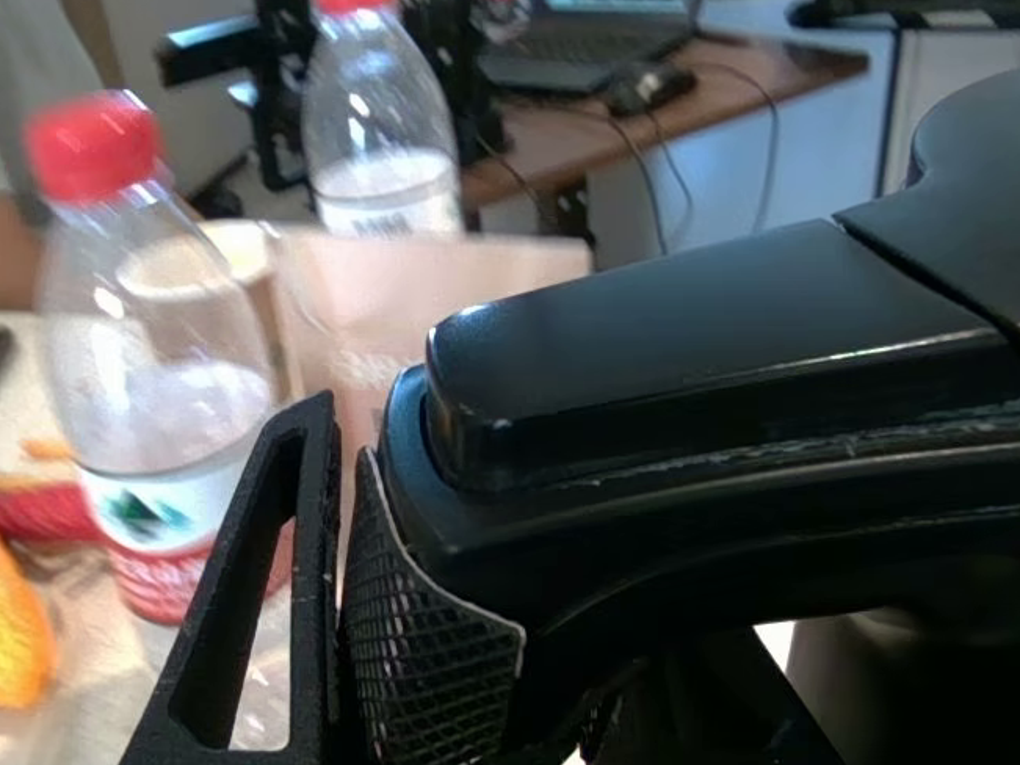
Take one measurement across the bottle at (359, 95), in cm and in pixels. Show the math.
Actual size ≈ 5.7 cm
Opposite edges: (305, 100), (441, 89)
Size in pixels = √((441 - 305)² + (100 - 89)²) = 136 px
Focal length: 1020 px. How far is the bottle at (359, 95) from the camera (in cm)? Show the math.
Distance from the camera = focal length × actual size / size in pixels = 1020 × 5.7 / 136 = 42.8 cm
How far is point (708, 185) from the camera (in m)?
1.65
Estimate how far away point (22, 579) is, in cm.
40.3
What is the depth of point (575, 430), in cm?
7.3
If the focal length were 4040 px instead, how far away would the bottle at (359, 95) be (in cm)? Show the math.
Distance from the camera = focal length × actual size / size in pixels = 4040 × 5.7 / 136 = 169.3 cm
